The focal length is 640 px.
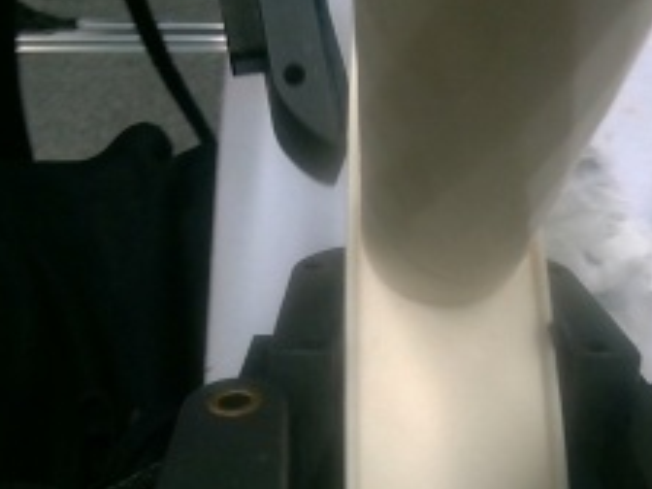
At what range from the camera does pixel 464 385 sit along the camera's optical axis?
0.266ft

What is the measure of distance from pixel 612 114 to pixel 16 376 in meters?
0.267

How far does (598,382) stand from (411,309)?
0.026m

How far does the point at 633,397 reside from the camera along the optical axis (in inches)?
2.98

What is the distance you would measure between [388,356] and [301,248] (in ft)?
0.503

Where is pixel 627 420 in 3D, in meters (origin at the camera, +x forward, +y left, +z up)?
(0.075, -0.038, -0.022)

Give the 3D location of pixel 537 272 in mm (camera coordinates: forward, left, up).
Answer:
(91, -31, -4)

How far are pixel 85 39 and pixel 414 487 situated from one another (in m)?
1.452

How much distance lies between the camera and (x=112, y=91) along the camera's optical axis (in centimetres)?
127.6

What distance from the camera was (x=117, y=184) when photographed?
31.2cm

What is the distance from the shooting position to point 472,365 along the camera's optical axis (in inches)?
3.25

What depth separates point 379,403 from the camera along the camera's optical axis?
0.081 metres

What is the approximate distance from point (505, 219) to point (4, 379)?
8.63 inches

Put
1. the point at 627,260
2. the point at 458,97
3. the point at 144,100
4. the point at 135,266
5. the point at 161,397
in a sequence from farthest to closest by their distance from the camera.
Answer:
1. the point at 144,100
2. the point at 135,266
3. the point at 161,397
4. the point at 627,260
5. the point at 458,97

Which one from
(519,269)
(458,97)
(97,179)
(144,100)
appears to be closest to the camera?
(458,97)

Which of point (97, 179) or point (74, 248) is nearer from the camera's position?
point (74, 248)

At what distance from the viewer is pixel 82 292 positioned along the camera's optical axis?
27.2 cm

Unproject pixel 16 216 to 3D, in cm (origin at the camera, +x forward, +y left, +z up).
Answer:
(28.6, 13.4, 1.1)

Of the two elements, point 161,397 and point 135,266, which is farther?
point 135,266

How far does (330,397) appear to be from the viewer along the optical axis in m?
0.079

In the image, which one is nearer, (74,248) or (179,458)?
(179,458)

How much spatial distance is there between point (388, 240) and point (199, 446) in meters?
0.038

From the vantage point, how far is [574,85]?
0.196 ft
